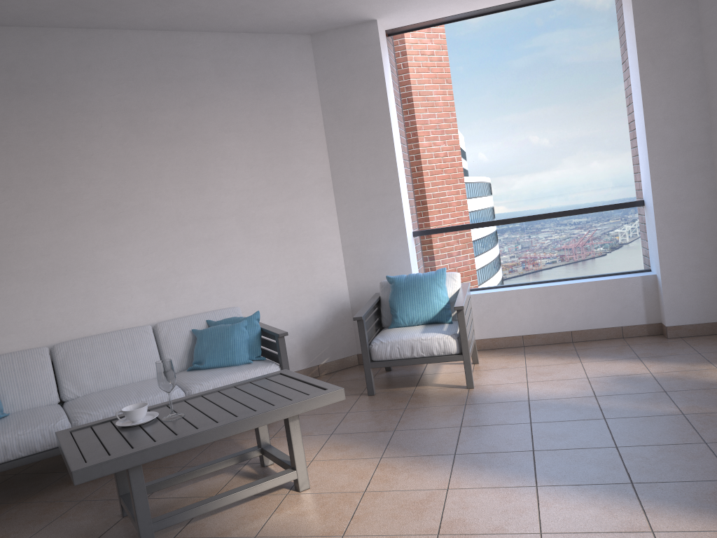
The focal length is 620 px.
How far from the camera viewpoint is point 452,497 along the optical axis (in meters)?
2.80

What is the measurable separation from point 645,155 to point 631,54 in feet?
2.68

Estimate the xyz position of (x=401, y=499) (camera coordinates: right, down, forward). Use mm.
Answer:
(198, 1056, 2851)

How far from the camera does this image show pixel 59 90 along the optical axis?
14.2 ft

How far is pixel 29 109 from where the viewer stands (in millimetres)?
4219

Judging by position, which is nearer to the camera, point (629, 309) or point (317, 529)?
point (317, 529)

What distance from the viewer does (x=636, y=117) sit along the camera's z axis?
199 inches

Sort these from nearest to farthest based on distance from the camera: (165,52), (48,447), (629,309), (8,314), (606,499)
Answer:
1. (606,499)
2. (48,447)
3. (8,314)
4. (165,52)
5. (629,309)

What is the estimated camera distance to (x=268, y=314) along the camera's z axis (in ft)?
16.7

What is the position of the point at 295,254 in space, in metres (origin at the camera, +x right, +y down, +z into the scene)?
(-0.53, -0.12, 5.23)

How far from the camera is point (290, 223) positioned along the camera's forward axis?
521 centimetres

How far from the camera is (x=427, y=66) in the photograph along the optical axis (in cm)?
792

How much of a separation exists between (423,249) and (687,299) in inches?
85.7

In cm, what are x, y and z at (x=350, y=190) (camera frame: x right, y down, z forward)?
(-7, -68, 538)

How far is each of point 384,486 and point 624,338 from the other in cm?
301

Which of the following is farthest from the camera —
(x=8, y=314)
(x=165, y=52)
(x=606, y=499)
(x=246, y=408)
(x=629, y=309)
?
(x=629, y=309)

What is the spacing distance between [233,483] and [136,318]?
1.76m

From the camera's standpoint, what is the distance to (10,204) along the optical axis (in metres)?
4.16

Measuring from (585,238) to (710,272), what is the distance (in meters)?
0.98

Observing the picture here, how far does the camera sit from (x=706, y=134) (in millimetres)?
4684

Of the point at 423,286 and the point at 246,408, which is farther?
the point at 423,286

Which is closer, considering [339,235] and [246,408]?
[246,408]

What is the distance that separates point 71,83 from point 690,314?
4.92 m
